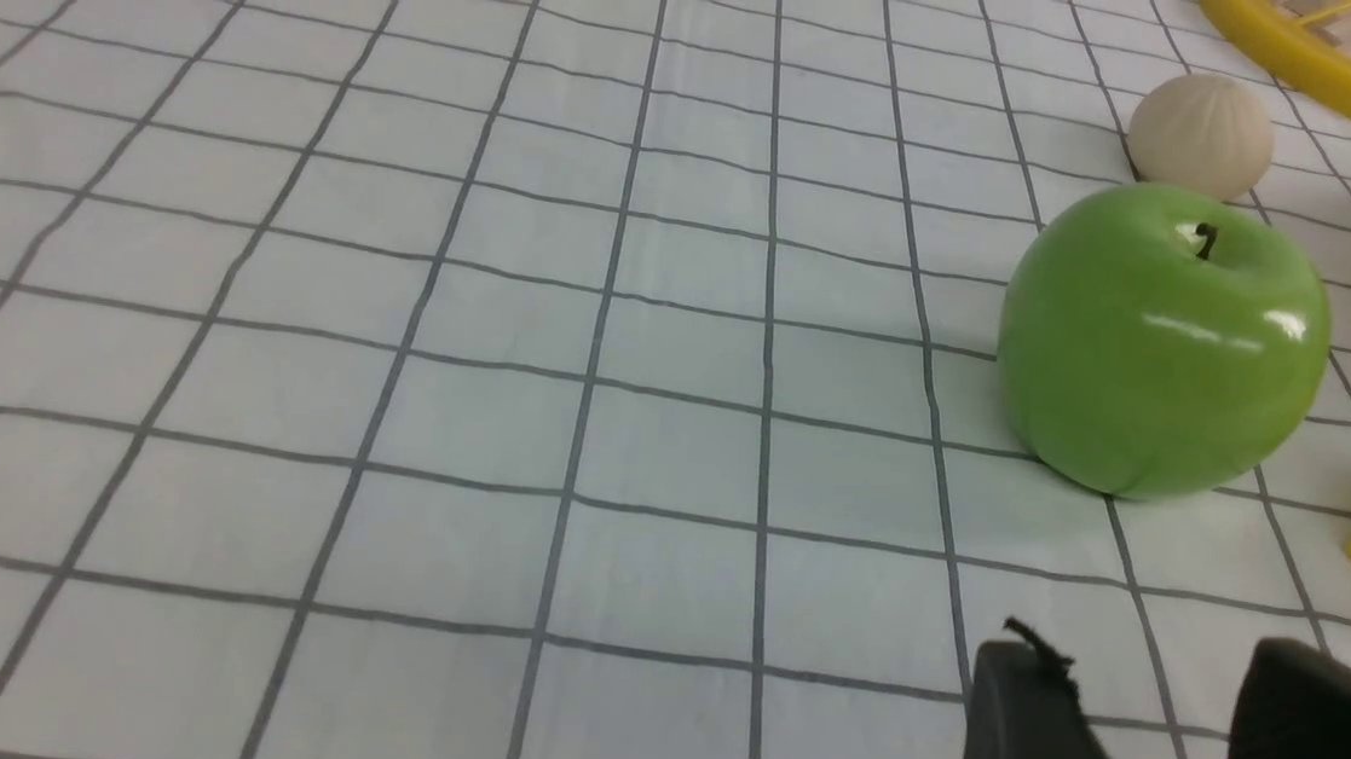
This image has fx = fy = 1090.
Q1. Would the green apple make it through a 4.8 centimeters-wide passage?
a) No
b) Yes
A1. a)

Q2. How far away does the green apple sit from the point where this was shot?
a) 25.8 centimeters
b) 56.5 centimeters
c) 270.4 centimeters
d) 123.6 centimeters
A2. a)

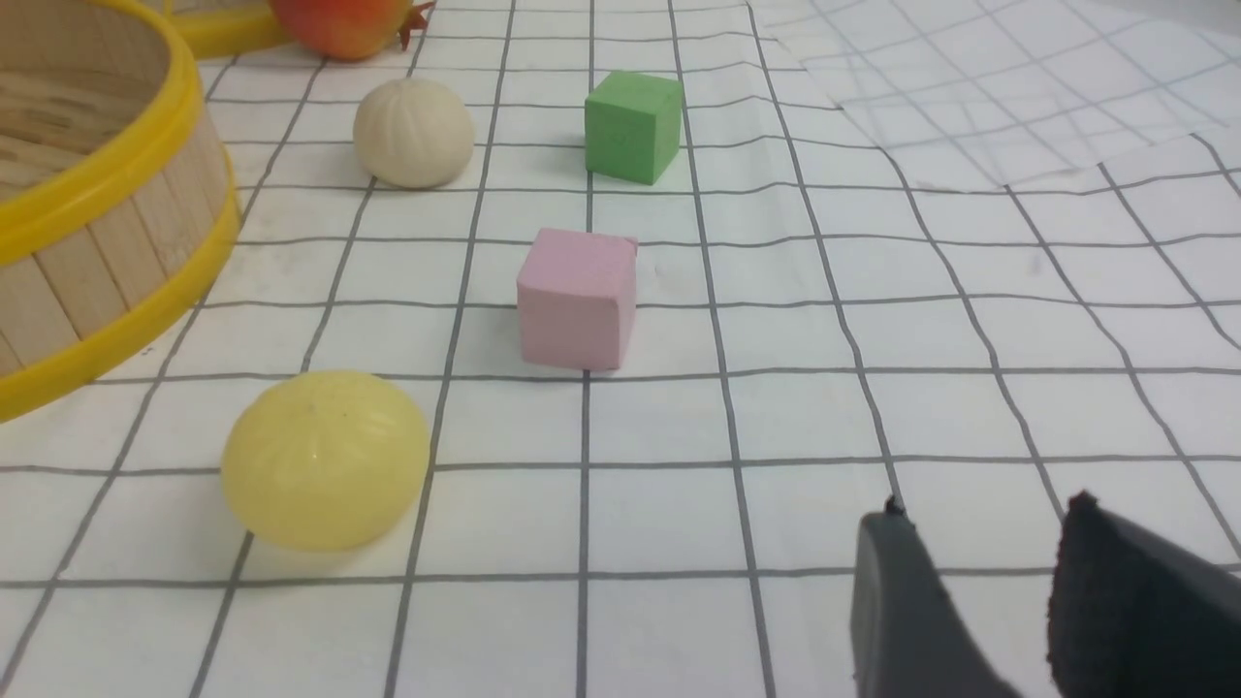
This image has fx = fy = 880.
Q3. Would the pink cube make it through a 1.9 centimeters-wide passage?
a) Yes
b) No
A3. b)

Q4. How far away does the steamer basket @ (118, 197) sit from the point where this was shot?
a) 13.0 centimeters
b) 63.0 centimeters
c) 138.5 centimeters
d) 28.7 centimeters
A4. d)

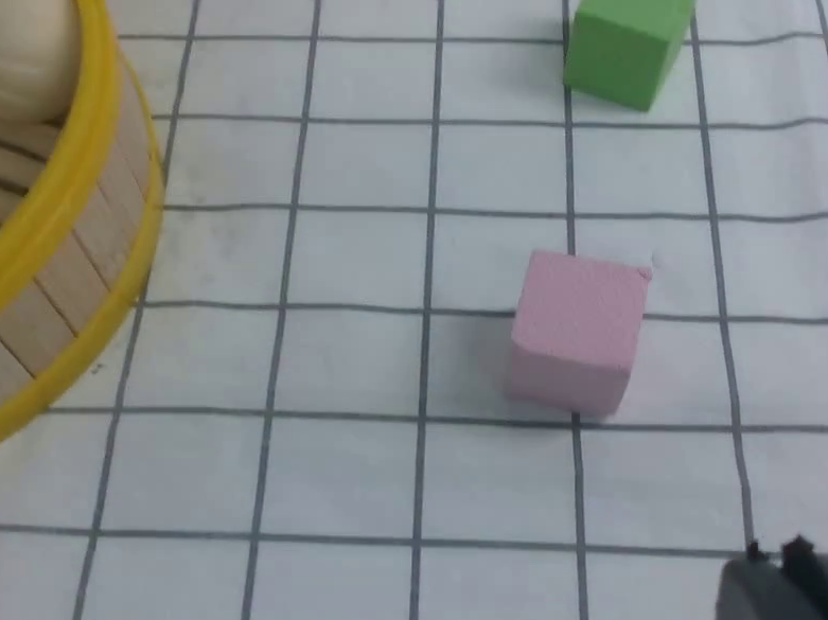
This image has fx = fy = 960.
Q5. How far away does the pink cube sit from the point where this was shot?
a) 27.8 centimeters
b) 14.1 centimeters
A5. a)

